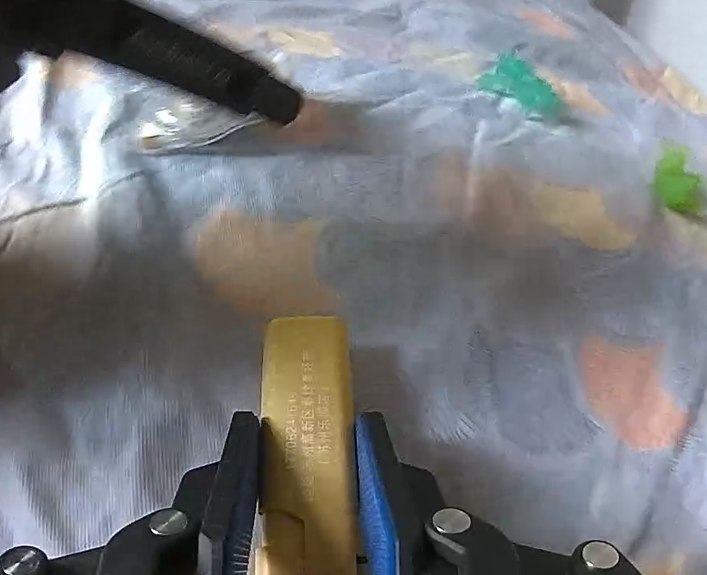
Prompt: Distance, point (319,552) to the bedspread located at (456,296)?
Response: 10.2 centimeters

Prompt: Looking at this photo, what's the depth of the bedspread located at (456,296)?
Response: 17.0 centimeters

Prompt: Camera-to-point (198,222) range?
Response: 17.3 centimeters

